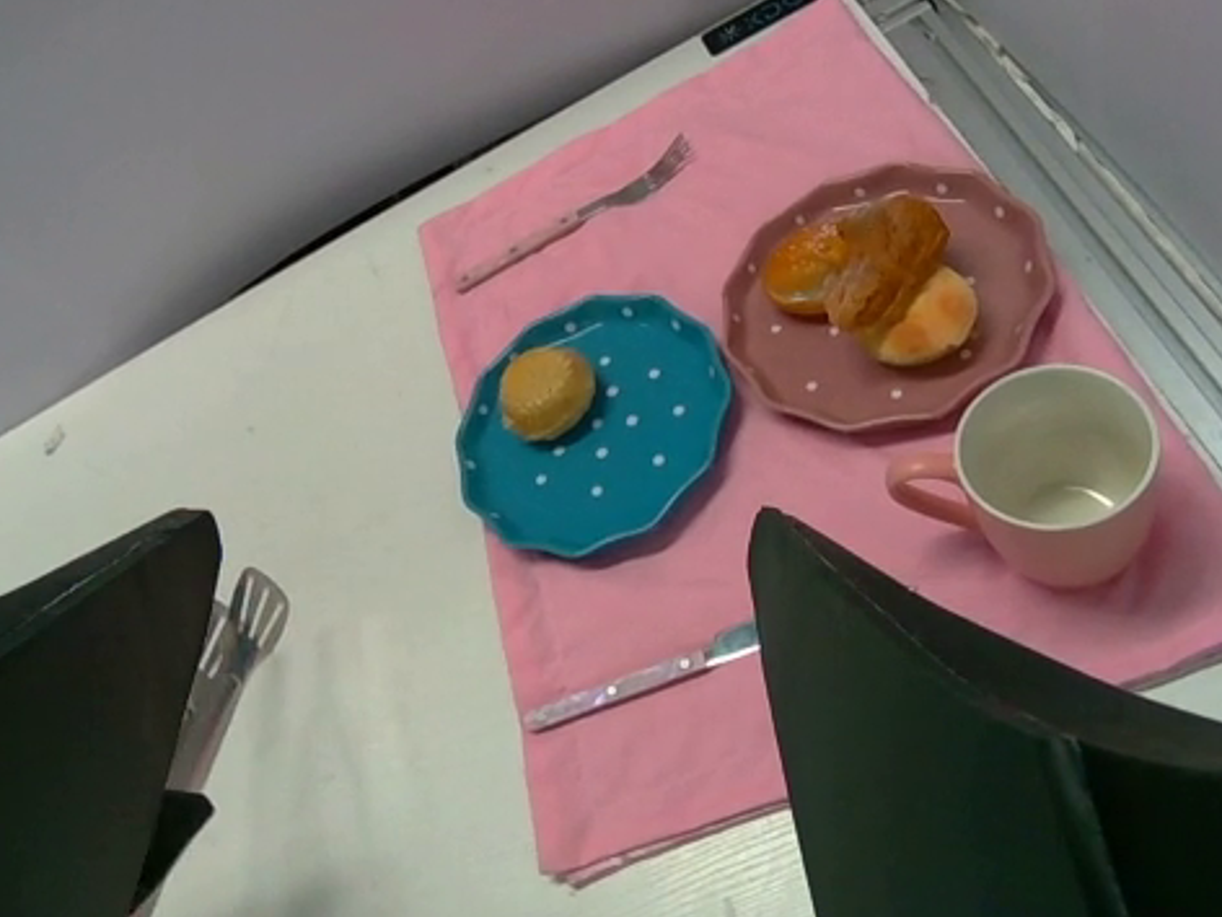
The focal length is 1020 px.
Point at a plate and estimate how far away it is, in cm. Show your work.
Pixel: (594, 488)
Endpoints: (491, 527), (696, 322)
Size in the image = sqrt((696 - 491)^2 + (527 - 322)^2) = 290 px
Physical size: about 19.3 cm
Depth = focal length * physical size / size in the image = 1020 * 19.3 / 290 = 67.9 cm
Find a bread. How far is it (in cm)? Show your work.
Pixel: (550, 384)
Endpoints: (500, 395), (594, 395)
Size in the image = 594 - 500 = 94 px
Physical size: about 6.3 cm
Depth = focal length * physical size / size in the image = 1020 * 6.3 / 94 = 68.4 cm
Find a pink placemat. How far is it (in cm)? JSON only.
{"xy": [809, 104], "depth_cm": 74.1}
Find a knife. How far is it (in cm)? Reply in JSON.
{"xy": [739, 641], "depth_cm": 57.2}
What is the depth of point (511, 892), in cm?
56.7
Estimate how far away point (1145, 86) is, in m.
0.56
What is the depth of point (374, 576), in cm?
72.3
